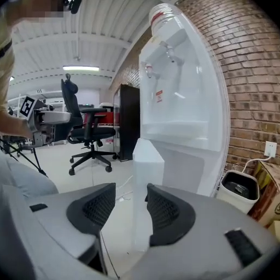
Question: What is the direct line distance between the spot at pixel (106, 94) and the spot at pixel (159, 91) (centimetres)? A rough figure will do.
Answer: The spot at pixel (106, 94) and the spot at pixel (159, 91) sit about 443cm from each other.

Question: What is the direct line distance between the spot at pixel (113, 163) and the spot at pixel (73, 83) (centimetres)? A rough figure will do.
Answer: The spot at pixel (113, 163) and the spot at pixel (73, 83) sit about 122cm from each other.

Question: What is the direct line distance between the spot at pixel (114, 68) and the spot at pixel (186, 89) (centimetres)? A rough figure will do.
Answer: The spot at pixel (114, 68) and the spot at pixel (186, 89) sit about 374cm from each other.

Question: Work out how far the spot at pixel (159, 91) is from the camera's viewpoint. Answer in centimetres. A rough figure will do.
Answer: The spot at pixel (159, 91) sits 28cm from the camera.

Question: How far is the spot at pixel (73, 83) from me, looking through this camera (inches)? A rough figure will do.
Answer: Seen from the camera, the spot at pixel (73, 83) lies at a depth of 31in.

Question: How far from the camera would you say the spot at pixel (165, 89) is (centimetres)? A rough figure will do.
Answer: From the viewpoint of this photo, the spot at pixel (165, 89) is 26cm away.

